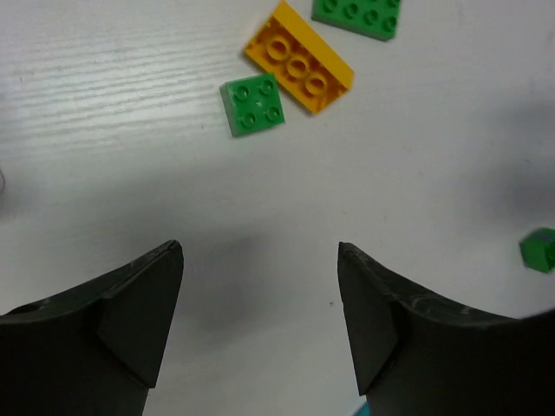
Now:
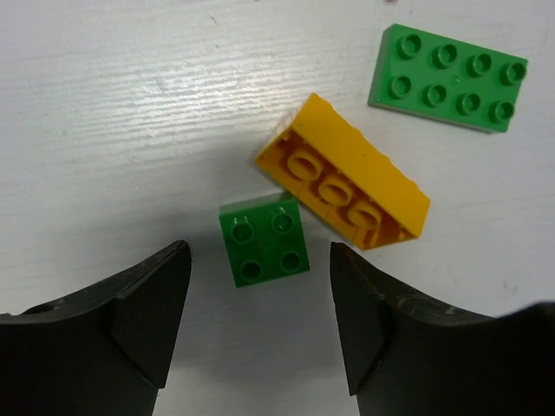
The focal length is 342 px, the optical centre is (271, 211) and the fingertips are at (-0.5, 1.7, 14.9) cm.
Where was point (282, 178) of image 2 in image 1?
[262, 62]
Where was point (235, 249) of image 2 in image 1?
[238, 104]
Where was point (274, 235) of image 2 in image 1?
[262, 95]
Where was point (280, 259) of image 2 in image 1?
[267, 111]
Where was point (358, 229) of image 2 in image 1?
[313, 97]
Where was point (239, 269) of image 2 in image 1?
[242, 117]
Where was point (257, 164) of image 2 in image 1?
[246, 53]
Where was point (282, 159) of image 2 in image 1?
[263, 45]
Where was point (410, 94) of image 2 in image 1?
[337, 9]
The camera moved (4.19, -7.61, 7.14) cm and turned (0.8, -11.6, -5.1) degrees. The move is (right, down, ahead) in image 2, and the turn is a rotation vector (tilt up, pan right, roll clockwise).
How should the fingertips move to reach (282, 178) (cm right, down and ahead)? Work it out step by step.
Same point in image 1: (262, 62)
Lens distortion: small
With the camera's turn undone = (262, 62) rotated by (-0.8, 11.6, 5.1) degrees = (345, 68)
Shift in y = 68 - 178 = -110 px
Pixels from centre = 68 - 211 = -143 px
Depth = (focal length * move down - pixels from centre * move ahead) / shift = (342 * (-7.61) - (-143) * 7.14) / (-110) = (-2602.62 - (-1021.02)) / (-110) = -1581.6 / (-110) = 14.4 cm
Right of the camera = (x - centre x) * depth / focal length = (282 - 271) * 14.4 / 342 = 0.5 cm
Down from the camera = (y - centre y) * depth / focal length = (178 - 211) * 14.4 / 342 = -1.4 cm
From the fingertips = (right, down, depth) - fingertips = (0.5, -1.4, 14.4) - (-0.5, 1.7, 14.9) = (1.0, -3.1, -0.5) cm
If I closed now, would that point be between the fingertips? no
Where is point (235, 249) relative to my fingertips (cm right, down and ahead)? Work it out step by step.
Same point in image 1: (238, 104)
Lens distortion: small
With the camera's turn undone = (238, 104) rotated by (-0.8, 11.6, 5.1) degrees = (317, 109)
Shift in y = 109 - 249 = -140 px
Pixels from centre = 109 - 211 = -102 px
Depth = (focal length * move down - pixels from centre * move ahead) / shift = (342 * (-7.61) - (-102) * 7.14) / (-140) = (-2602.62 - (-728.28)) / (-140) = -1874.34 / (-140) = 13.4 cm
Right of the camera = (x - centre x) * depth / focal length = (235 - 271) * 13.4 / 342 = -1.4 cm
Down from the camera = (y - centre y) * depth / focal length = (249 - 211) * 13.4 / 342 = 1.5 cm
From the fingertips = (right, down, depth) - fingertips = (-1.4, 1.5, 13.4) - (-0.5, 1.7, 14.9) = (-0.9, -0.2, -1.5) cm
If I closed now, would that point be between the fingertips? maybe
